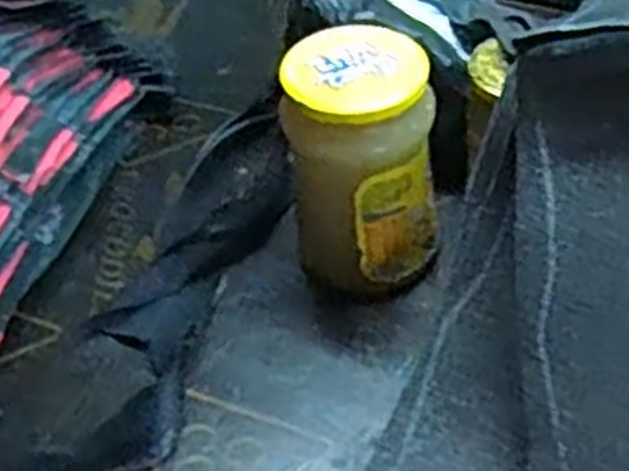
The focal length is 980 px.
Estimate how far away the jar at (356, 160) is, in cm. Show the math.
Opposite edges: (357, 24), (368, 297)
Actual size ≈ 14.6 cm
Size in pixels = sqrt((368 - 357)^2 + (297 - 24)^2) = 273 px
Depth = focal length * actual size / size in pixels = 980 * 14.6 / 273 = 52.4 cm
